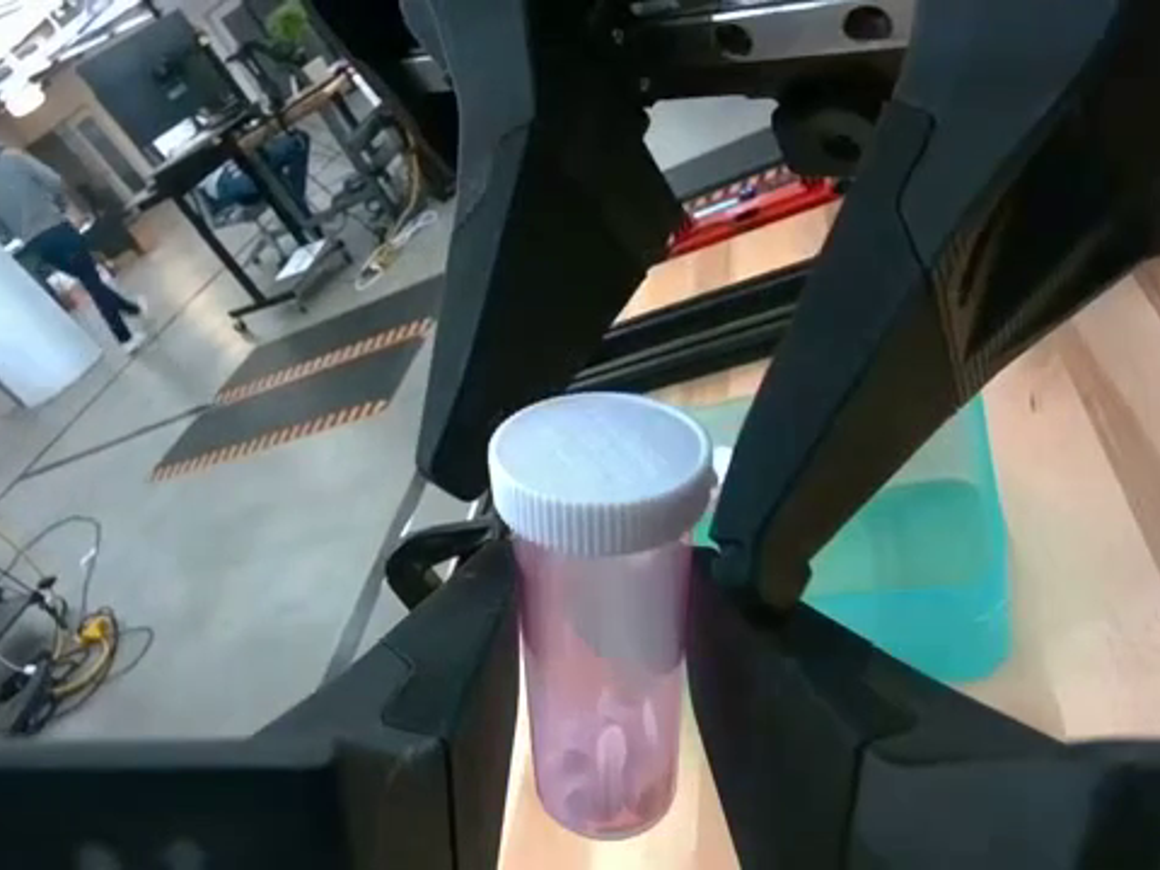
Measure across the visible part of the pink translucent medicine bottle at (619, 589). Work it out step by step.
Actual span: about 6.1 cm
Endpoints: (591, 393), (654, 824)
Span in pixels = sqrt((654 - 591)^2 + (824 - 393)^2) = 436 px
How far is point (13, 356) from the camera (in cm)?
492.8
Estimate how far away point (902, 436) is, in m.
0.09
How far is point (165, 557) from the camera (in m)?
2.75
